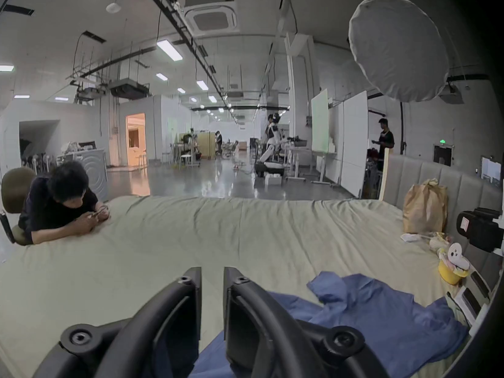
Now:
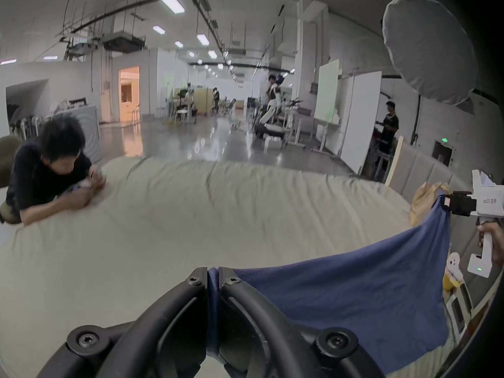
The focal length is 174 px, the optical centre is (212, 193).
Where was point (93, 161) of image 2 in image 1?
[99, 198]
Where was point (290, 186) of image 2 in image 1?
[273, 213]
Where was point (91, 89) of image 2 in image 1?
[100, 134]
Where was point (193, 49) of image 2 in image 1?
[195, 95]
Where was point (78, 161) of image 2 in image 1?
[86, 198]
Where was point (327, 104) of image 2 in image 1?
[322, 134]
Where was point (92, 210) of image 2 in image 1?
[95, 235]
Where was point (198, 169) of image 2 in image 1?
[190, 205]
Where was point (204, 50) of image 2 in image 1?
[204, 95]
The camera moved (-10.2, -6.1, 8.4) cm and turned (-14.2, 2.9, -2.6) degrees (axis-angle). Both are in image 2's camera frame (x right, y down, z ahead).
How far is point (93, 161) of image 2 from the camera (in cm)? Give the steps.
Match in image 1: (99, 198)
Lens distortion: too large to triangulate
Depth by eye ≈ 211.0 cm
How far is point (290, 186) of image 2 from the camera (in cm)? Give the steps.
Match in image 1: (273, 213)
Lens distortion: too large to triangulate
Depth by eye ≈ 76.5 cm
